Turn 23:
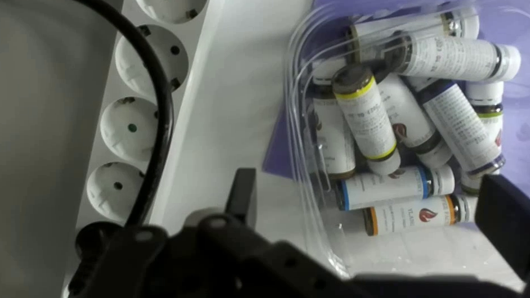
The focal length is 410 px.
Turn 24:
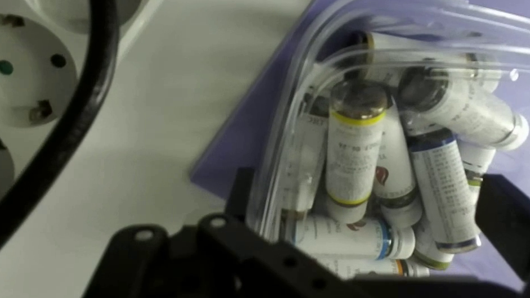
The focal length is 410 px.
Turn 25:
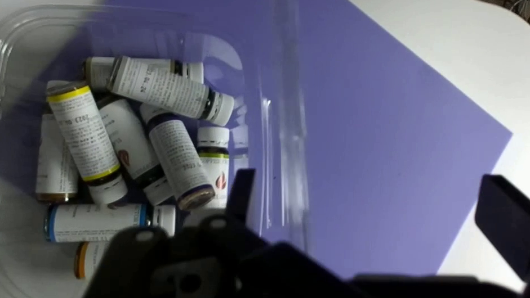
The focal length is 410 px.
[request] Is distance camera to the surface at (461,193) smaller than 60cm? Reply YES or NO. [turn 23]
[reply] YES.
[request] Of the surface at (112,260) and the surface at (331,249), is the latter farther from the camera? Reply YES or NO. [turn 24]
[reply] YES.
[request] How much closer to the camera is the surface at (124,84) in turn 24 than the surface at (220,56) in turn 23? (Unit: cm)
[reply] 7.6cm.
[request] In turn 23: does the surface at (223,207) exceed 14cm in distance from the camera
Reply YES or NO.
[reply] YES.
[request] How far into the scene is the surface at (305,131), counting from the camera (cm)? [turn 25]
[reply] Around 32.1cm.
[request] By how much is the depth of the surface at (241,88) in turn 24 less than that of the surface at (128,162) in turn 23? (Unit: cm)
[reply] 4.9cm.
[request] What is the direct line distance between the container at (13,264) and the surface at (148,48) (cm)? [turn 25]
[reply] Around 17.2cm.
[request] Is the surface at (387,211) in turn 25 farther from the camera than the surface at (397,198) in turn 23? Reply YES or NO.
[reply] YES.
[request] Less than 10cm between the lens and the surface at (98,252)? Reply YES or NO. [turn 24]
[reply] NO.
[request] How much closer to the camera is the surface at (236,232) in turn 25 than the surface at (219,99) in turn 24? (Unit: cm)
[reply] 9.5cm.
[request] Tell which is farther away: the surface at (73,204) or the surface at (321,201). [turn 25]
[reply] The surface at (321,201).
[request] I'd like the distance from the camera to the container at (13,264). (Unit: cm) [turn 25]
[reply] Around 28.6cm.
